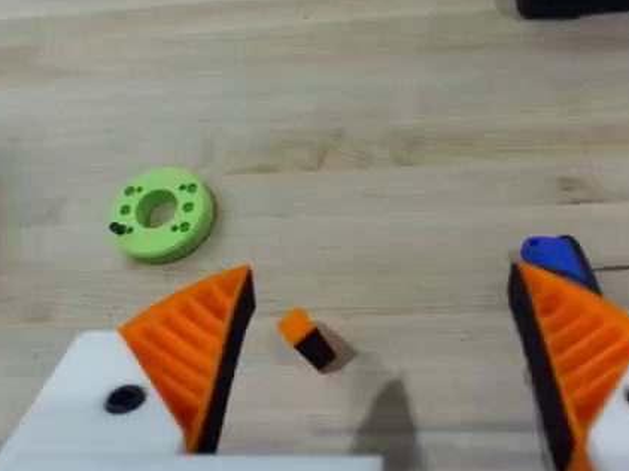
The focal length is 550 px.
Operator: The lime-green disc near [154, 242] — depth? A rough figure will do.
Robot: About 18 inches
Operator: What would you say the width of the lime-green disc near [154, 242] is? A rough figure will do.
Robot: About 4 inches
